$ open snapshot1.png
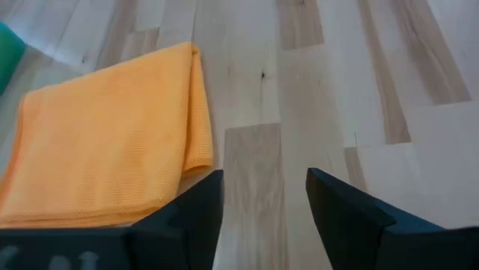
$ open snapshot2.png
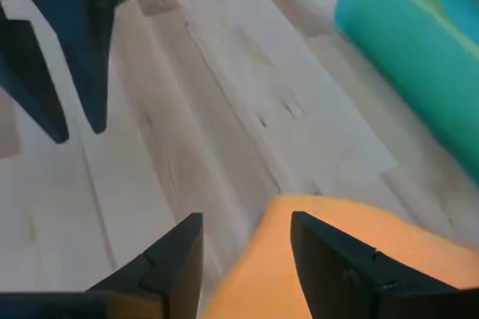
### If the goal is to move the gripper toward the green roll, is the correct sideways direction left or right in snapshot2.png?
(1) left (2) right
(2) right

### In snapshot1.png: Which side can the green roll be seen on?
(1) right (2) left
(2) left

